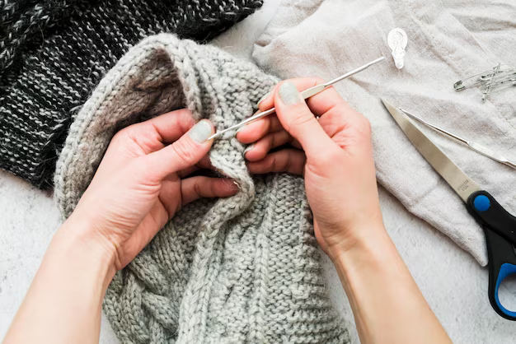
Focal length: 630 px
Judging by eye, the scissor blade is 489 mm from the camera.
The camera sees pixel [171, 2] at a depth of 488 mm.
Measured from the camera, pixel [390, 112] is 497 mm away.
In the real scene, pixel [171, 2] and the scissor blade at [434, 155] are separated by 235 mm, point to point.
